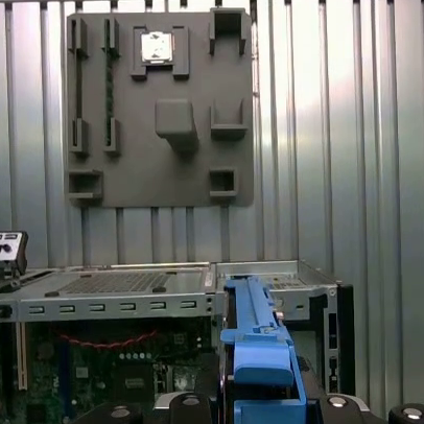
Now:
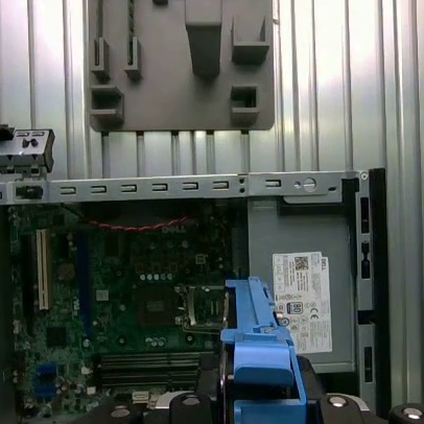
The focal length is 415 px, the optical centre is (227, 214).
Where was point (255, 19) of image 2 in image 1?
[233, 96]
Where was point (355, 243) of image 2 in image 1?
[323, 356]
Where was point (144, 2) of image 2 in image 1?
[123, 79]
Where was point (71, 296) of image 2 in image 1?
[51, 373]
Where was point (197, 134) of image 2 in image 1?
[177, 209]
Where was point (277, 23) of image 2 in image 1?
[257, 96]
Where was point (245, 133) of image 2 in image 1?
[225, 207]
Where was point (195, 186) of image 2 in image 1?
[163, 305]
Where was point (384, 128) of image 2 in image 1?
[364, 203]
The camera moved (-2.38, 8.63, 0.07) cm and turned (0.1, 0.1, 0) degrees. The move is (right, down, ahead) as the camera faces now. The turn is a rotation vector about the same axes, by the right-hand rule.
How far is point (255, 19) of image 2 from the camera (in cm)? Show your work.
Match in image 1: (233, 96)
Lens distortion: small
With the camera's turn undone = (233, 96) rotated by (-0.1, -0.1, 0) degrees = (232, 97)
Disparity in y = 97 − 19 = 78 px
Pixels from centre = 97 − 214 = -117 px
Depth = (focal length × move down − pixels from centre × move ahead) / disparity = (415 × 8.63 − (-117) × 0.07) / 78 = (3581.45 − (-8.19)) / 78 = 3589.64 / 78 = 46.0 cm
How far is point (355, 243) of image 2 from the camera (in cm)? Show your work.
Match in image 1: (323, 356)
Lens distortion: small
With the camera's turn undone = (323, 356) rotated by (-0.1, -0.1, 0) degrees = (322, 357)
Disparity in y = 357 − 243 = 114 px
Pixels from centre = 357 − 214 = 143 px
Depth = (focal length × move down − pixels from centre × move ahead) / disparity = (415 × 8.63 − 143 × 0.07) / 114 = (3581.45 − 10.01) / 114 = 3571.44 / 114 = 31.3 cm
